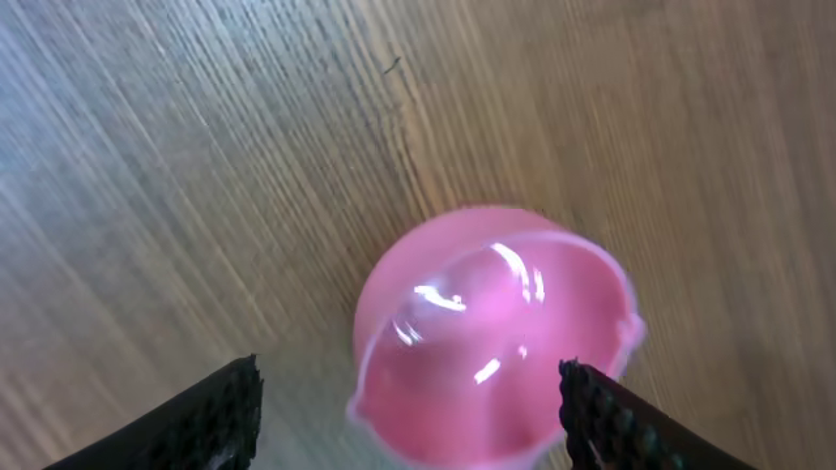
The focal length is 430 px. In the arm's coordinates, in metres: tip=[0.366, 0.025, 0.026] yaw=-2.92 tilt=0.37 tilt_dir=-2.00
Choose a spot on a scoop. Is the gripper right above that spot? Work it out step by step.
Scoop: at (498, 298)
Where the gripper would land: (388, 325)
Gap right in the picture ≈ 0.034 m
Gap up in the picture ≈ 0.008 m
Picture right, in the arm's axes = (cos(yaw), sin(yaw)) = (cos(-2.92), sin(-2.92)) = (-0.976, -0.220)
Picture up, in the arm's axes = (-sin(yaw), cos(yaw)) = (0.220, -0.976)
Move = gap right × picture right + gap up × picture up = 0.034 × (-0.976, -0.220) + 0.008 × (0.220, -0.976) = (-0.031, -0.015) m
Target = tip + move = (0.366, 0.025) + (-0.031, -0.015) = (0.335, 0.010) m
Distance to move = √((-0.031)² + (-0.015)²) = 0.034 m
Lined up (within 0.02 m)? 0.034 ≥ 0.02, so no
